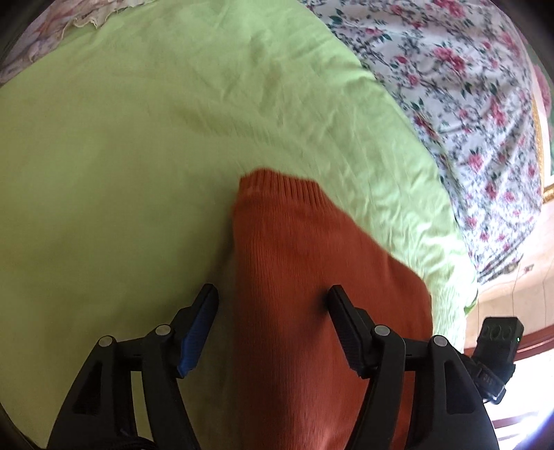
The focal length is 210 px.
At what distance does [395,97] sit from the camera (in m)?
0.21

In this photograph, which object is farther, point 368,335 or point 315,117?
point 315,117

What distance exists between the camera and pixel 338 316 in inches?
3.78

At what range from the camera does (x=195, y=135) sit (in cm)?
12.7

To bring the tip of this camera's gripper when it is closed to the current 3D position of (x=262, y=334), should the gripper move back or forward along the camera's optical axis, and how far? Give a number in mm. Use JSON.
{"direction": "back", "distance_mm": 42}

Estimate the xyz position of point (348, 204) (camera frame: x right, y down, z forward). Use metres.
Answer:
(0.079, -0.029, 0.214)

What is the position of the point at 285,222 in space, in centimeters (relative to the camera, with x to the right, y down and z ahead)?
(0.7, -0.5, 11.3)

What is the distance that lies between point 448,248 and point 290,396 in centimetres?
47.1

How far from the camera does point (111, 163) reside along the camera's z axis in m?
0.09

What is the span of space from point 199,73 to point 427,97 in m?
0.27

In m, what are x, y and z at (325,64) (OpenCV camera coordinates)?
(0.058, -0.185, 0.177)

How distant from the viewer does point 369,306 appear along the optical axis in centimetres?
13.6

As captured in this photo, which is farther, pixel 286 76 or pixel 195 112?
pixel 286 76

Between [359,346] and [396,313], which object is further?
[396,313]

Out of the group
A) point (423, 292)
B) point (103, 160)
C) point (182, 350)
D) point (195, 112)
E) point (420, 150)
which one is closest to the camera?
point (182, 350)

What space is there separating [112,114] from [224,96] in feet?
0.29

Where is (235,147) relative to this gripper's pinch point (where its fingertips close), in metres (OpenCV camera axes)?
(-0.026, -0.095, 0.013)

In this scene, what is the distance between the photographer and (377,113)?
0.21m

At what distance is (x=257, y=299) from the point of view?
0.306 feet

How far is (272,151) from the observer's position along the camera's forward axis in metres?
0.16

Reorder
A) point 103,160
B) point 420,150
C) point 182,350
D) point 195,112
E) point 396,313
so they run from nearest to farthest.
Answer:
point 182,350 < point 103,160 < point 195,112 < point 396,313 < point 420,150

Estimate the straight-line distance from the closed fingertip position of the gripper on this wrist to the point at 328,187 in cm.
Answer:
11.8

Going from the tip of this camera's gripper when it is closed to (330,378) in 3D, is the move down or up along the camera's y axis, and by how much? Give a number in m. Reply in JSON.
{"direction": "down", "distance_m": 0.048}

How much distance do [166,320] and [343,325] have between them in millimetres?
89

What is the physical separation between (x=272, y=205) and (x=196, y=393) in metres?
0.12

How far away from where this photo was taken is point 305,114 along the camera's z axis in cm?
18.5

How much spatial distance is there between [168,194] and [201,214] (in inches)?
0.91
